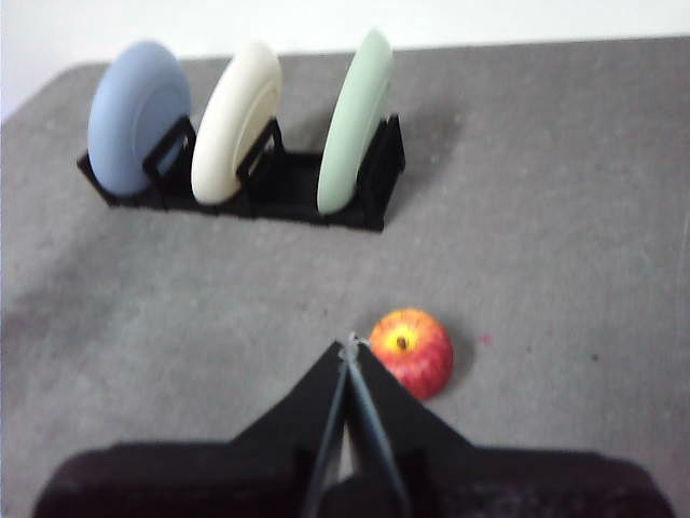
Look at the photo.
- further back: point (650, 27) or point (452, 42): Point (452, 42)
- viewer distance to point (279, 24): 83.8cm
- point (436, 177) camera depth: 59.1cm
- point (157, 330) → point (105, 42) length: 74.8cm
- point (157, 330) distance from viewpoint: 52.4cm
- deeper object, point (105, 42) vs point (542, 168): Point (105, 42)
